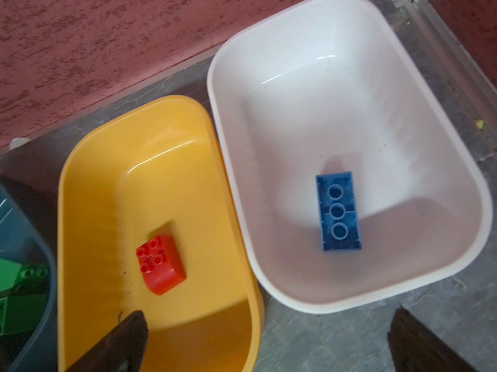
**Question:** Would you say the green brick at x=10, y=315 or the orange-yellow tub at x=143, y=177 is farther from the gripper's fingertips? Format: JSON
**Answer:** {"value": "green brick"}

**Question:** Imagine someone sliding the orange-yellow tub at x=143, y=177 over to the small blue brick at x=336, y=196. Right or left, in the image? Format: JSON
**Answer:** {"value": "right"}

